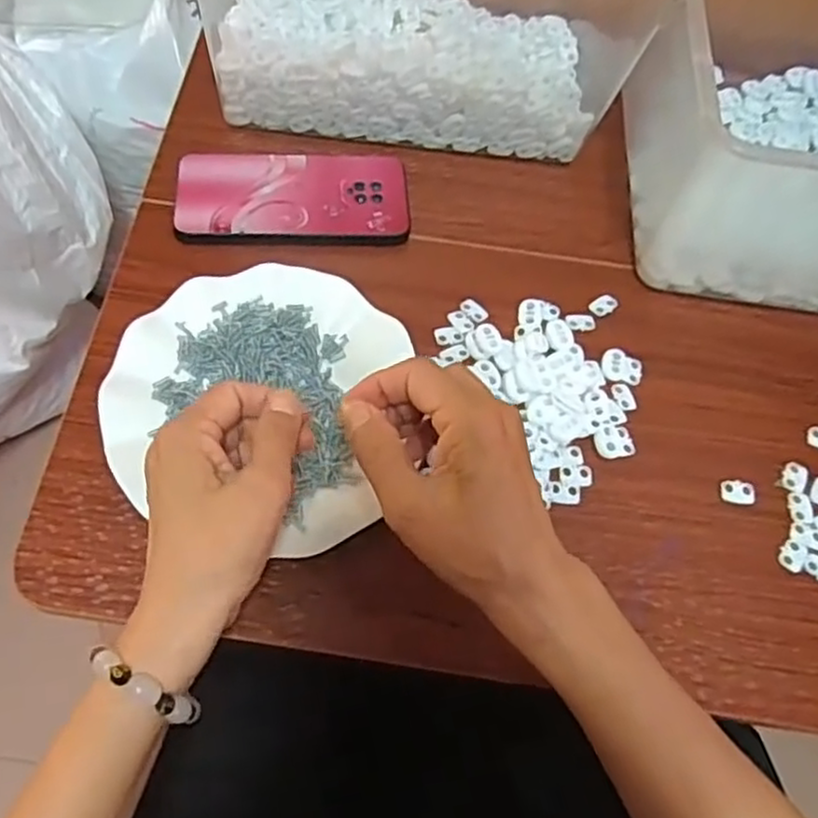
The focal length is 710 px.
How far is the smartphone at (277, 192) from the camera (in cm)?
51.2
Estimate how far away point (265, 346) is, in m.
0.416
